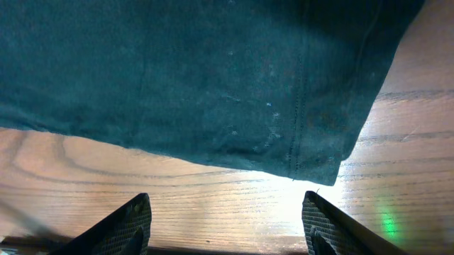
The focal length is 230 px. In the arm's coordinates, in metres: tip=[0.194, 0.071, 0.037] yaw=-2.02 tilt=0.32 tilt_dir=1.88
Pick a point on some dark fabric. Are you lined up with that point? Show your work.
Dark fabric: pixel (229, 83)
Going straight down, the gripper lands at: (244, 139)
Gap right in the picture ≈ -0.010 m
Gap up in the picture ≈ 0.032 m
Picture right, in the arm's axes = (cos(yaw), sin(yaw)) = (cos(-2.02), sin(-2.02)) = (-0.434, -0.901)
Picture up, in the arm's axes = (-sin(yaw), cos(yaw)) = (0.901, -0.434)
Move = gap right · picture right + gap up · picture up = -0.010 · (-0.434, -0.901) + 0.032 · (0.901, -0.434) = (0.033, -0.005) m
Goal = tip + move = (0.194, 0.071) + (0.033, -0.005) = (0.227, 0.066) m
Length of the move = √(0.033² + (-0.005)²) = 0.033 m
Lined up (within 0.02 m)? 0.033 ≥ 0.02, so no
